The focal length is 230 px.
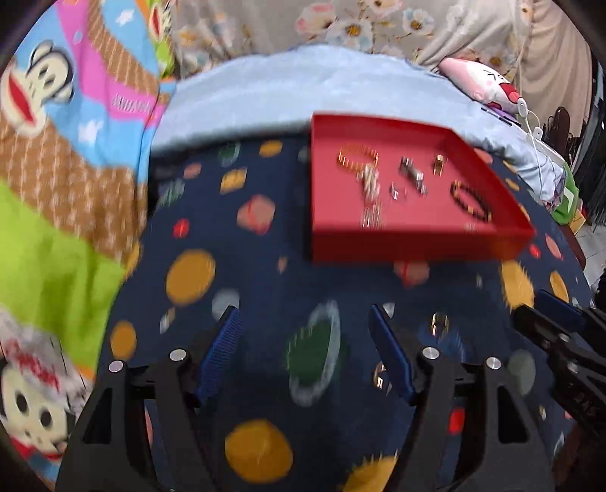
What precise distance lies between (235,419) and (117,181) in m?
0.347

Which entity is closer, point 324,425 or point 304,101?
point 324,425

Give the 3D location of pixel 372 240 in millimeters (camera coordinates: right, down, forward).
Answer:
(52, -4, 168)

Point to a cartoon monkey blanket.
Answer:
(57, 151)

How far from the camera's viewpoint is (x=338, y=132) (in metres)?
0.328

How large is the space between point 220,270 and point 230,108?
1.094 ft

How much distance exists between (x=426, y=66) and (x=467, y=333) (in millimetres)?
1223

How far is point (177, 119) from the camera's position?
360mm

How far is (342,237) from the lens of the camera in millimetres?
166

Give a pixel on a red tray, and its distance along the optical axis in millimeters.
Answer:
(409, 242), 169 millimeters

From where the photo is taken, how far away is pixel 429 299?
0.174 metres

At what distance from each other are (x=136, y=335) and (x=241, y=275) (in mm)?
116

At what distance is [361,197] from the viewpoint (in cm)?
25.3

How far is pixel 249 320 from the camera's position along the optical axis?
6.70 inches

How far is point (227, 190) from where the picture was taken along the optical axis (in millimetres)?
274

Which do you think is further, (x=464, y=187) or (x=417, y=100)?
(x=417, y=100)

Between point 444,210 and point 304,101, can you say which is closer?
point 444,210

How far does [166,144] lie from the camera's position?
1.040ft

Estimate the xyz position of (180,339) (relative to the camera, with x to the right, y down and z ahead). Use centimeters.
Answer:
(-9.8, 7.5, 15.8)
